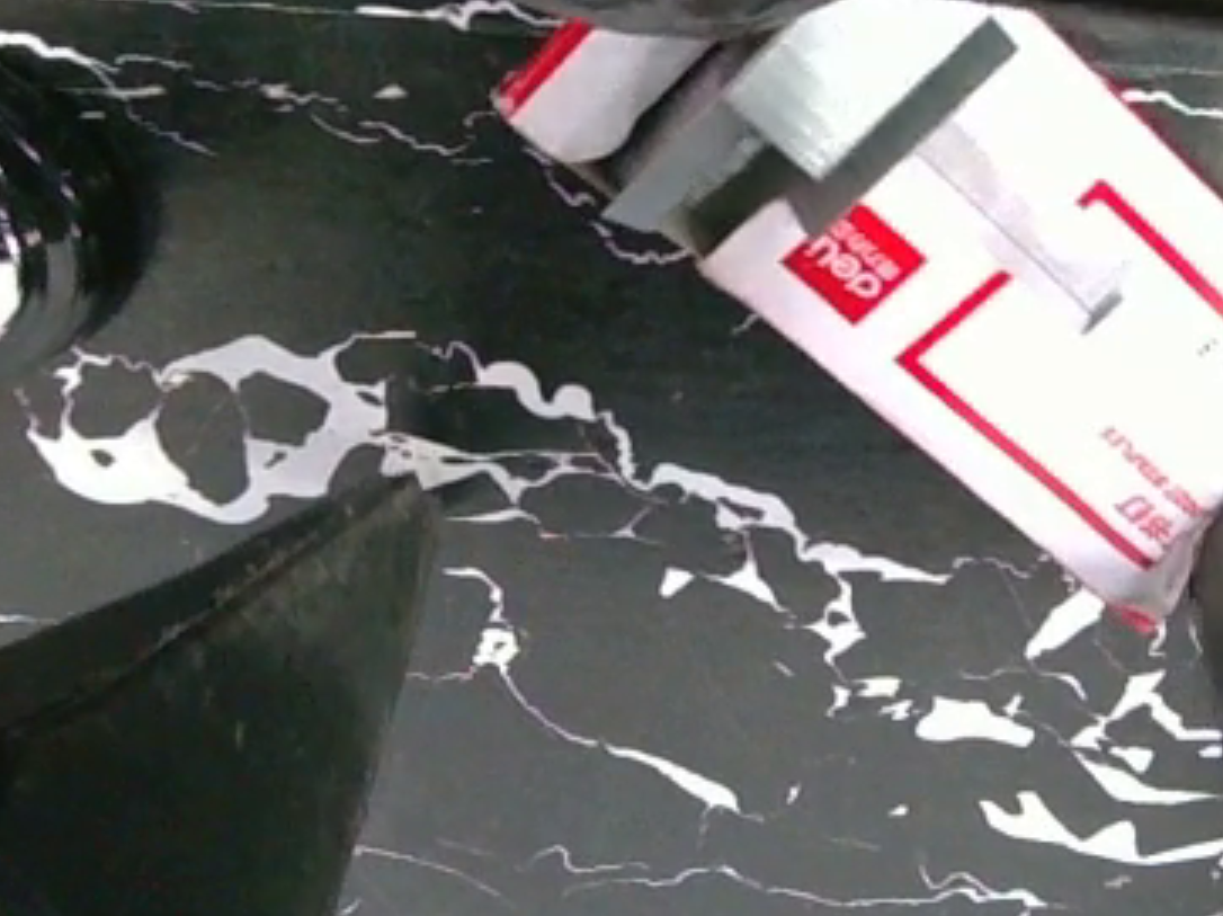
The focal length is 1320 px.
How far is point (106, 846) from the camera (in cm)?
8.5
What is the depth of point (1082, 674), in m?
0.16
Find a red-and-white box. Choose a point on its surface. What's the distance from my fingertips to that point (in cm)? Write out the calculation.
Where the fingertips would meet: at (785, 444), depth ~ 14.9 cm
Red-and-white box: at (1042, 295), depth ~ 12.8 cm
Forward = object depth - fingertip depth = 12.8 - 14.9 = -2.1 cm
Right of the fingertips ~ 2.5 cm
Down from the fingertips ~ -1.7 cm
Straight-line distance = sqrt(forward**2 + right**2 + down**2) = sqrt((-2.1)**2 + 2.5**2 + (-1.7)**2) = 3.7 cm
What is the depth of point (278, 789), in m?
0.11
